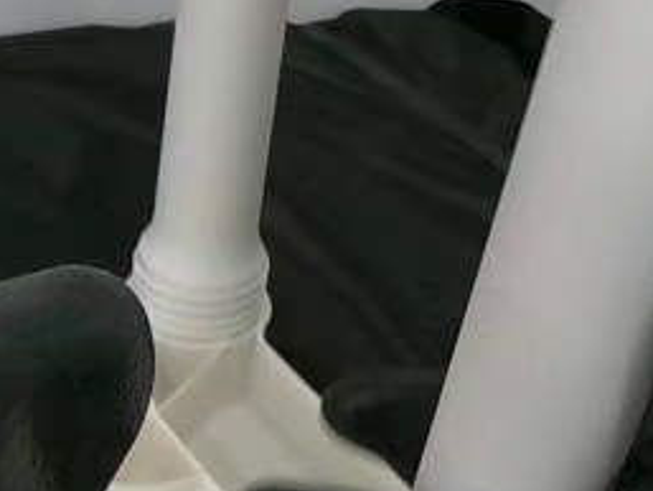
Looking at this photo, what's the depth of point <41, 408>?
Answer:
8 centimetres, roughly.
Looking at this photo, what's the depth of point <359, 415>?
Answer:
25 centimetres, roughly.
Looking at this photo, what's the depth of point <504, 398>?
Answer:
17 centimetres, roughly.
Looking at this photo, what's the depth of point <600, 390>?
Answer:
16 centimetres, roughly.
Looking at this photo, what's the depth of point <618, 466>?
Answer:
17 centimetres, roughly.
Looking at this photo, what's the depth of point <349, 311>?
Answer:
46 centimetres, roughly.
